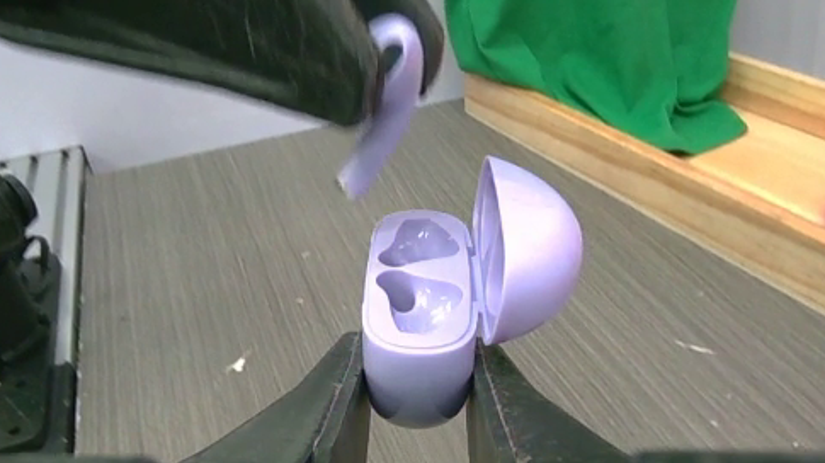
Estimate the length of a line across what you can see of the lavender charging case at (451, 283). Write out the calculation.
Actual size ≈ 4.6 cm
Opposite edges: (364, 371), (549, 186)
Size in pixels = sqrt((549 - 364)^2 + (371 - 186)^2) = 262 px
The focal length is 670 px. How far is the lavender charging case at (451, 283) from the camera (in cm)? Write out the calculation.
Distance = focal length * actual size / size in pixels = 670 * 4.6 / 262 = 11.8 cm
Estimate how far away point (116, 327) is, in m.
0.465
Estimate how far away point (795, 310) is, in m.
0.444
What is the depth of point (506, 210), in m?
0.114
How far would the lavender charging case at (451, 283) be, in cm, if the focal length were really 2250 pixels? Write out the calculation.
Distance = focal length * actual size / size in pixels = 2250 * 4.6 / 262 = 39.5 cm
